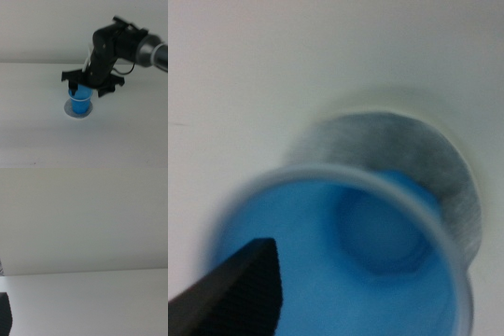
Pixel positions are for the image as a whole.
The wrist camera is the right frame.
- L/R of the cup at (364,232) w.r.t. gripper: Left
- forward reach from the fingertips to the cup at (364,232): 5.2 cm
